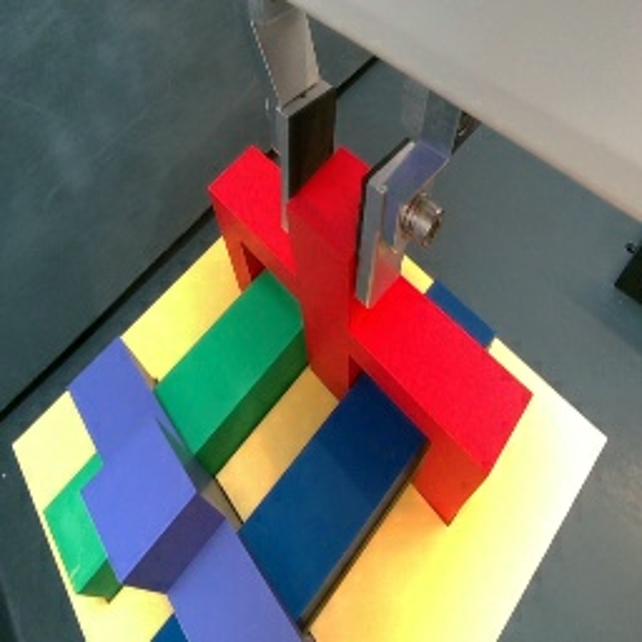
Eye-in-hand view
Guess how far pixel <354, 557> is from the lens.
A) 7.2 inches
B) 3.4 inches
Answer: A)
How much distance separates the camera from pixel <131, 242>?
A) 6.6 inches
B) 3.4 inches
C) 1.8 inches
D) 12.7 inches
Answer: D)
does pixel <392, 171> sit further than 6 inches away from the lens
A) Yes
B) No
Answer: B)
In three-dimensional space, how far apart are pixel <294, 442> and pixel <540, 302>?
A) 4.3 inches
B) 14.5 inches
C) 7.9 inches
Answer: C)
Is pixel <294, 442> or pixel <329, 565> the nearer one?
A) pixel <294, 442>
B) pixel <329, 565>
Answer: B)
